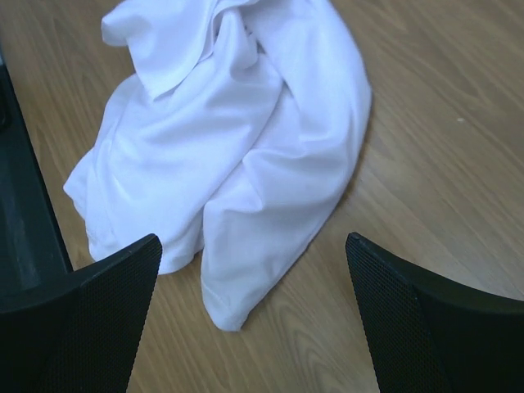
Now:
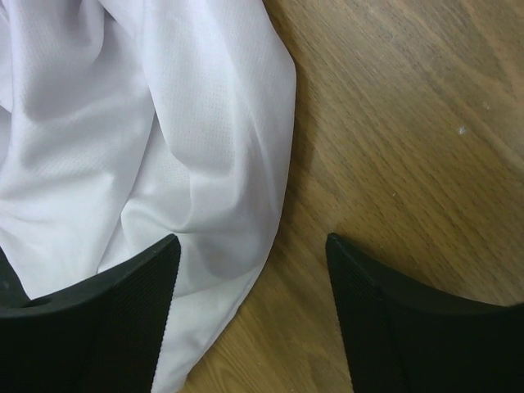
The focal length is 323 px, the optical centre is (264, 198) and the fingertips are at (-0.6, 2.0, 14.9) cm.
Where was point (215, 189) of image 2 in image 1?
[321, 141]
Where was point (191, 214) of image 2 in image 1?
[306, 151]
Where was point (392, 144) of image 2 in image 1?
[423, 127]
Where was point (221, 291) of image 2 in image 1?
[300, 225]
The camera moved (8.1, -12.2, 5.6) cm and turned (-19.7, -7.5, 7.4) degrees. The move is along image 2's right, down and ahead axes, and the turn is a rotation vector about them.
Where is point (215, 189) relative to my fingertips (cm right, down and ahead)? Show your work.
Match in image 1: (321, 141)
Lens distortion: small
With the camera's turn undone = (321, 141) rotated by (19.7, 7.5, -7.4) degrees = (360, -2)
Parallax in y = -2 - 189 = -191 px
Pixels from centre = -2 - 198 = -200 px
Depth = (focal length × move down - pixels from centre × move ahead) / parallax = (323 × (-12.2) - (-200) × 5.6) / (-191) = (-3940.6 - (-1120)) / (-191) = -2820.6 / (-191) = 14.8 cm
Right of the camera = (x - centre x) × depth / focal length = (215 - 264) × 14.8 / 323 = -2.2 cm
Down from the camera = (y - centre y) × depth / focal length = (189 - 198) × 14.8 / 323 = -0.4 cm
From the fingertips = (right, down, depth) - fingertips = (-2.2, -0.4, 14.8) - (-0.6, 2.0, 14.9) = (-1.6, -2.4, -0.1) cm
Would closing now pinch that exact spot? no
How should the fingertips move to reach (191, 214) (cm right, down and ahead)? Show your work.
Match in image 1: (306, 151)
Lens distortion: small
With the camera's turn undone = (306, 151) rotated by (19.7, 7.5, -7.4) degrees = (343, 14)
Parallax in y = 14 - 214 = -200 px
Pixels from centre = 14 - 198 = -184 px
Depth = (focal length × move down - pixels from centre × move ahead) / parallax = (323 × (-12.2) - (-184) × 5.6) / (-200) = (-3940.6 - (-1030.4)) / (-200) = -2910.2 / (-200) = 14.6 cm
Right of the camera = (x - centre x) × depth / focal length = (191 - 264) × 14.6 / 323 = -3.3 cm
Down from the camera = (y - centre y) × depth / focal length = (214 - 198) × 14.6 / 323 = 0.7 cm
From the fingertips = (right, down, depth) - fingertips = (-3.3, 0.7, 14.6) - (-0.6, 2.0, 14.9) = (-2.7, -1.3, -0.3) cm
Would closing now pinch that exact spot? maybe
